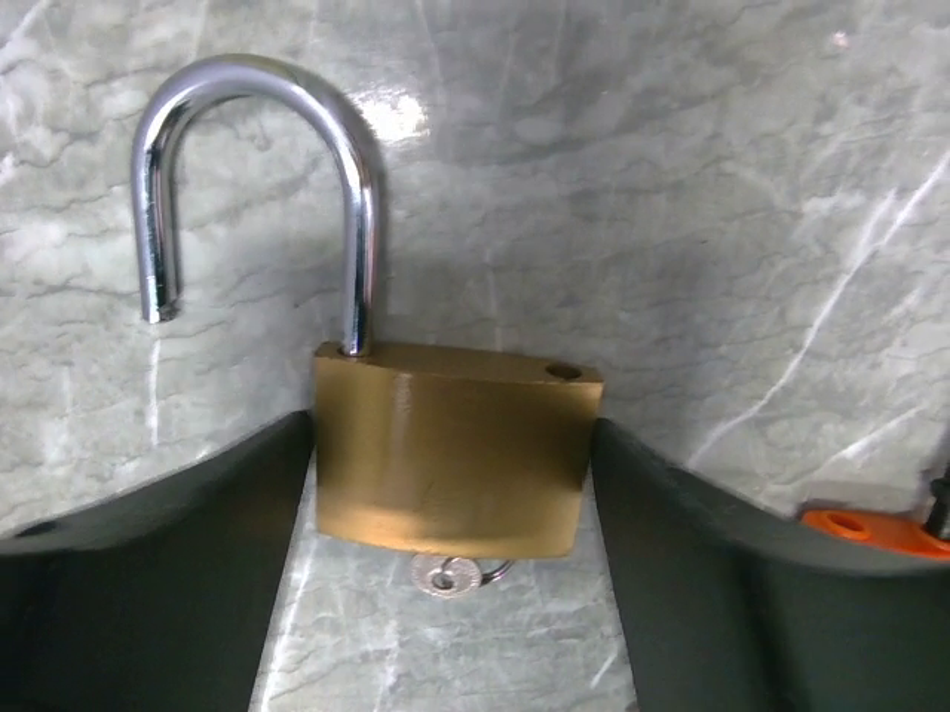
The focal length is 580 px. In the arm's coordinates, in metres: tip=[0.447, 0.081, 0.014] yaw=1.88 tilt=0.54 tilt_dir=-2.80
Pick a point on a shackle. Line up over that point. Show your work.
Shackle: pixel (215, 80)
Going straight down, the gripper lands at: (450, 428)
Gap right in the picture ≈ -0.048 m
Gap up in the picture ≈ 0.081 m
Picture right, in the arm's axes = (cos(yaw), sin(yaw)) = (cos(1.88), sin(1.88)) = (-0.304, 0.953)
Picture up, in the arm's axes = (-sin(yaw), cos(yaw)) = (-0.953, -0.304)
Move = gap right × picture right + gap up × picture up = -0.048 × (-0.304, 0.953) + 0.081 × (-0.953, -0.304) = (-0.063, -0.070) m
Goal = tip + move = (0.447, 0.081) + (-0.063, -0.070) = (0.384, 0.011) m
Distance to move = √((-0.063)² + (-0.070)²) = 0.094 m
Lined up already (within 0.02 m)? 0.094 ≥ 0.02, so no
